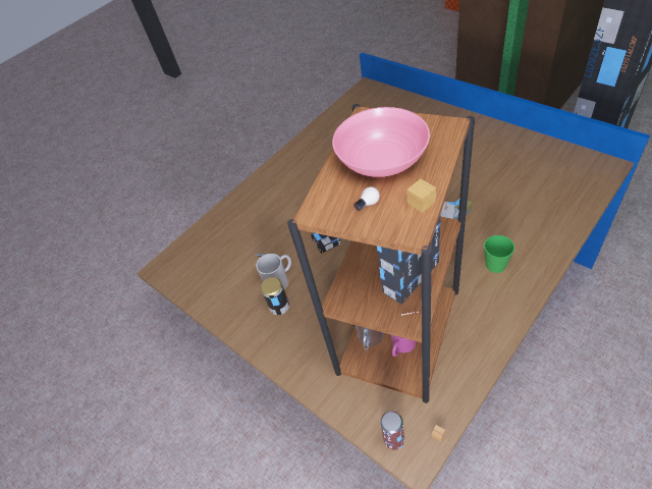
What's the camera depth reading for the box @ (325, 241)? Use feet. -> 5.6
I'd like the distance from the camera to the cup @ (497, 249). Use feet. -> 5.1
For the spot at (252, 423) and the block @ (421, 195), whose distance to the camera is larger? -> spot at (252, 423)
